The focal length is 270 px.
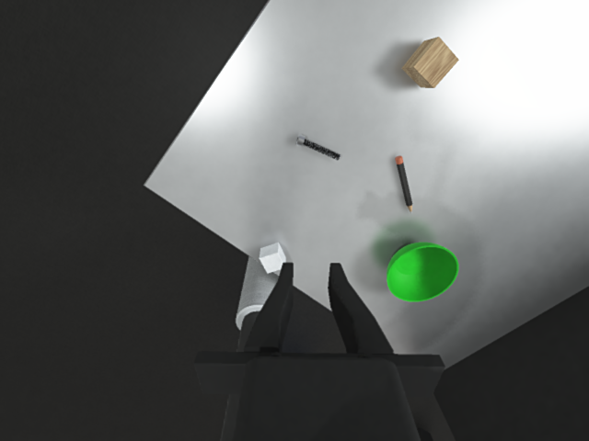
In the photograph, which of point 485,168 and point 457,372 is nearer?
point 485,168

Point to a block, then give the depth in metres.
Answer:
[430, 62], 0.319 metres

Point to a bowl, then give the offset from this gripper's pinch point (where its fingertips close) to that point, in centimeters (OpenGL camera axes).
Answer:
(421, 271), offset (22.6, -6.0, -33.5)

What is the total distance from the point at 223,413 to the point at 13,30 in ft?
7.882

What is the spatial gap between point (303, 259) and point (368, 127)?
246 millimetres

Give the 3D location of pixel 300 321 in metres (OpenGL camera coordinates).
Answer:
(0.035, -0.595, -1.597)

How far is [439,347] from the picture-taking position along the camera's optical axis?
0.611 metres

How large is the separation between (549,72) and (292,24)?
347mm

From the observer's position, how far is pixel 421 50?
331mm

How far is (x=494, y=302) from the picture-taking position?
552mm

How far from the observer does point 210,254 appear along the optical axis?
4.480 feet

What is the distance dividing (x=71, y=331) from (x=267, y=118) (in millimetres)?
1921

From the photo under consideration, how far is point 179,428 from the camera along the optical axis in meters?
2.094

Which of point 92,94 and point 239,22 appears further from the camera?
point 92,94

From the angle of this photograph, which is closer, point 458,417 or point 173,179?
point 173,179

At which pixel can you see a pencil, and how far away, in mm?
[404,182], 416 mm

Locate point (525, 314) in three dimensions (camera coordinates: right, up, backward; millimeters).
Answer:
(488, -199, -570)

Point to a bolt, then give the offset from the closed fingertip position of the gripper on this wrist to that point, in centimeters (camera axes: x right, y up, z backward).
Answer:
[316, 147], offset (2.1, 13.9, -21.9)

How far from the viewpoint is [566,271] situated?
20.45 inches

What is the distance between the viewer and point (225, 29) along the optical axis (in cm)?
93.9

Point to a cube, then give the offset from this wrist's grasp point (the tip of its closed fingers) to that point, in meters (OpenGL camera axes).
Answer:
[271, 257], offset (-0.047, -0.027, -0.277)

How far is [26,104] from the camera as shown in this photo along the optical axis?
1.028 m
